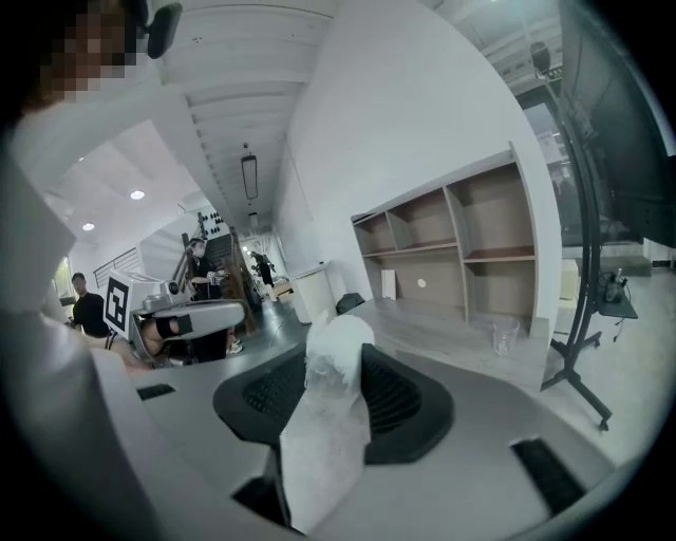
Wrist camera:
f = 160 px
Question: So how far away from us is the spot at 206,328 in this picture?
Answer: Approximately 0.4 ft.

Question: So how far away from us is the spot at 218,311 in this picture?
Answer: Approximately 0.5 ft.

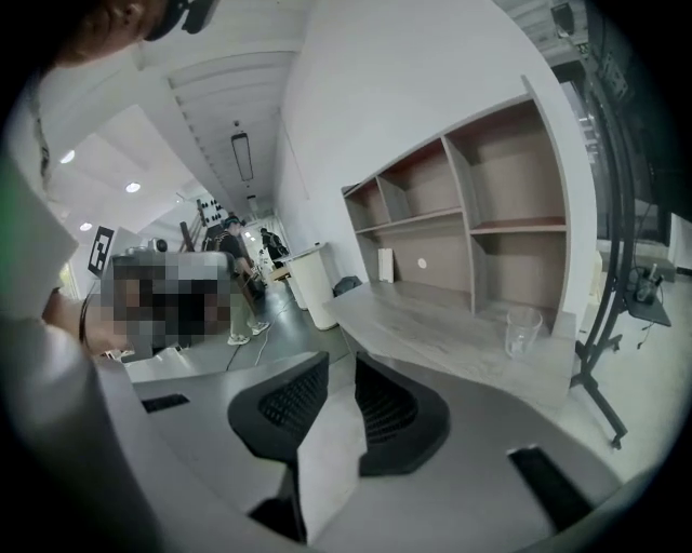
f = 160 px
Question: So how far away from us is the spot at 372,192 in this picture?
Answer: Approximately 2.8 ft.

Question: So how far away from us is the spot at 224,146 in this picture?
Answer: Approximately 5.6 ft.

